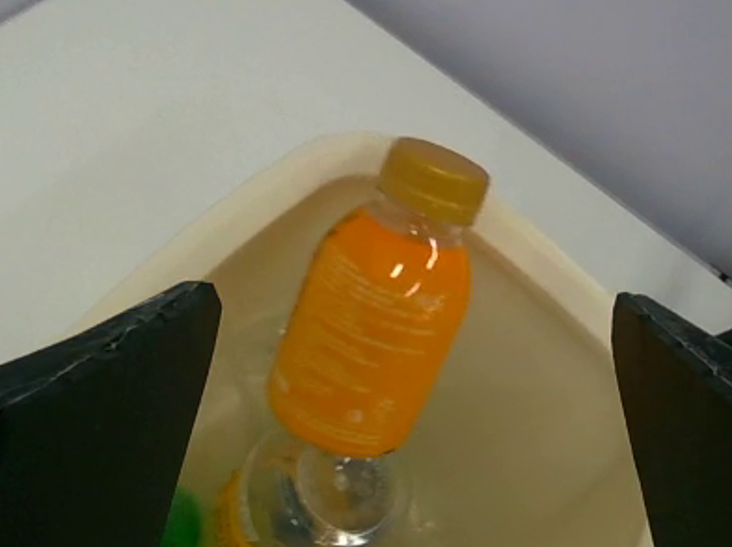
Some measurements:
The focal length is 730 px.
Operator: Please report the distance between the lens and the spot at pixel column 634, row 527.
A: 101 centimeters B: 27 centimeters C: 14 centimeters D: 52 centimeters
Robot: B: 27 centimeters
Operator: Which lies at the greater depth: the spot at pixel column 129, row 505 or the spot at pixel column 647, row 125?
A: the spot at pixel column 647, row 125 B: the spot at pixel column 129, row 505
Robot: A: the spot at pixel column 647, row 125
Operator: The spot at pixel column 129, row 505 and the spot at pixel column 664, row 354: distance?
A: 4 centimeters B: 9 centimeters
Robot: B: 9 centimeters
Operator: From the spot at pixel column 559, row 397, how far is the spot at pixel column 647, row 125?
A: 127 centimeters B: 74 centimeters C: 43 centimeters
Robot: C: 43 centimeters
